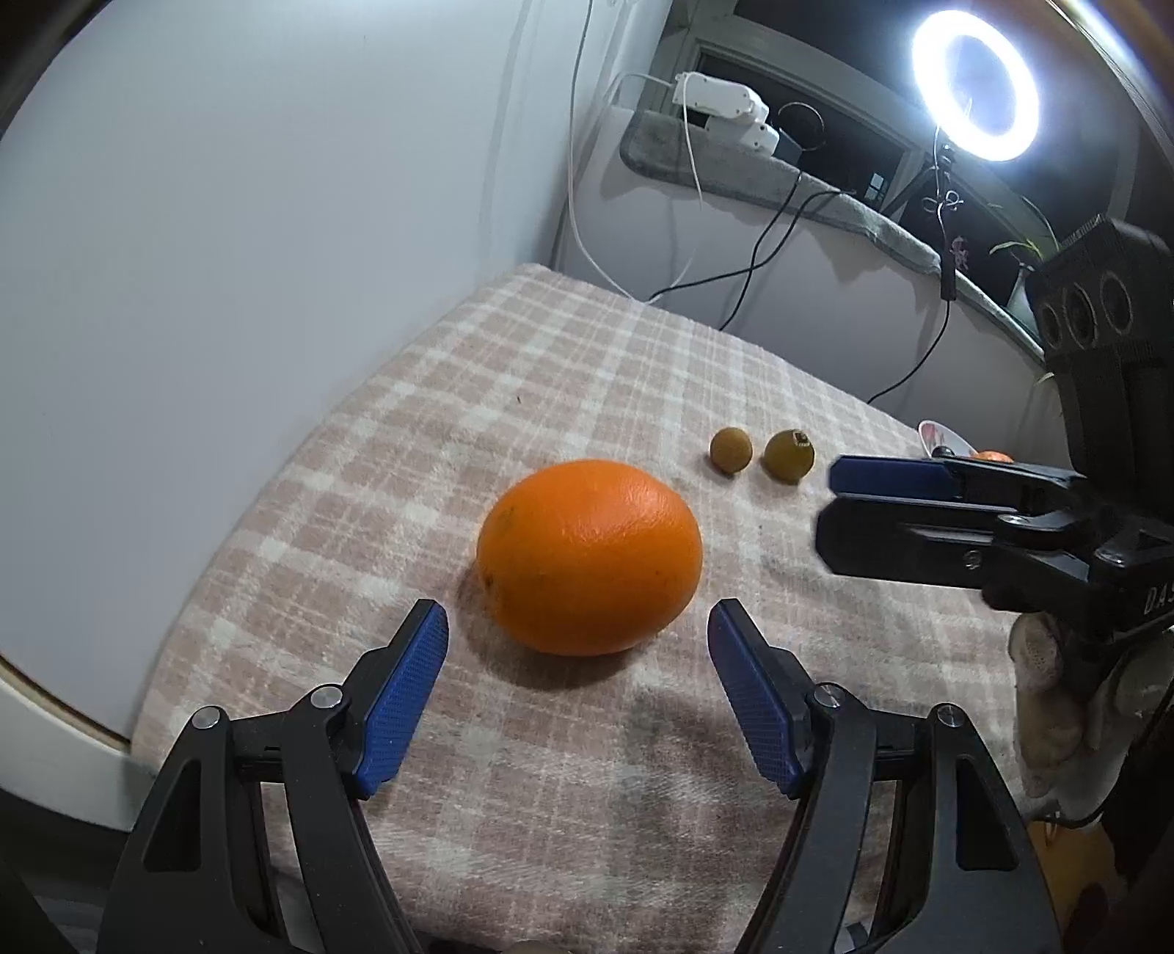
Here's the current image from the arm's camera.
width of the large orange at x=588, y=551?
About 6.9 cm.

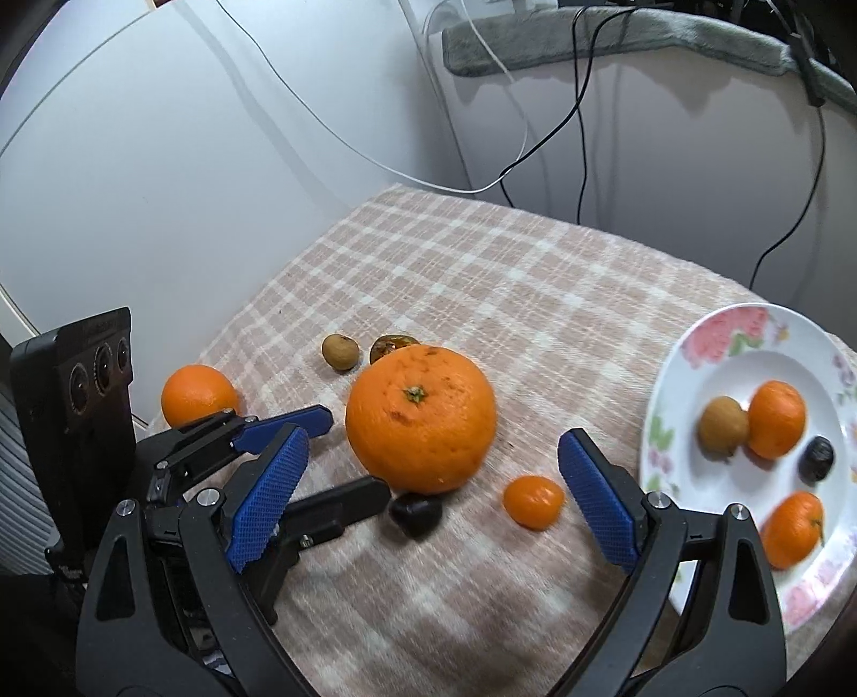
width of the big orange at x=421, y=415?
About 6.8 cm.

